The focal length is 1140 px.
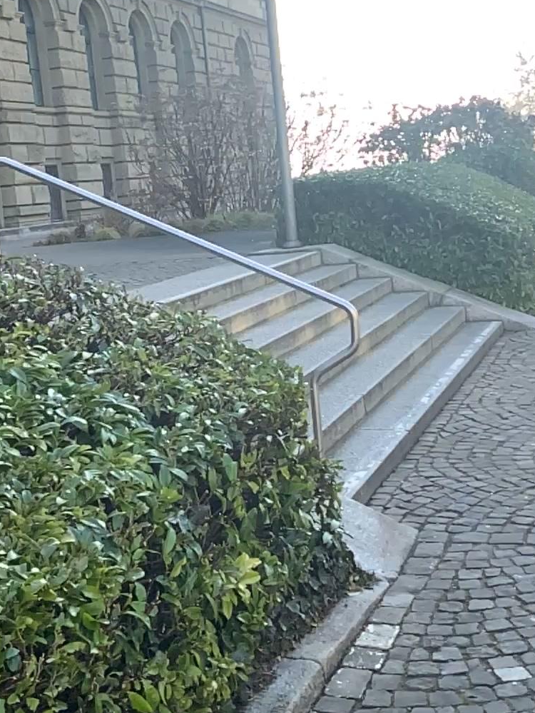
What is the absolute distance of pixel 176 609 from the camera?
120 inches

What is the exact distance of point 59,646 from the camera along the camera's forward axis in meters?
2.46

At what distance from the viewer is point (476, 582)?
441 cm

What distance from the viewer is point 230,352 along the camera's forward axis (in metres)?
4.27

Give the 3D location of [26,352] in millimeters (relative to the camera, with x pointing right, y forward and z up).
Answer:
(-747, 3507, 13)

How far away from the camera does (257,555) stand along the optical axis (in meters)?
3.59

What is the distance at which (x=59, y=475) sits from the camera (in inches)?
114

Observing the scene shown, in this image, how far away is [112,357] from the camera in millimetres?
3776

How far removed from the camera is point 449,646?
386 cm

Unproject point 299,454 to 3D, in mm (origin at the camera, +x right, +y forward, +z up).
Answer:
(119, 4255, -360)

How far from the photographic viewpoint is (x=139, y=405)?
3.56 meters
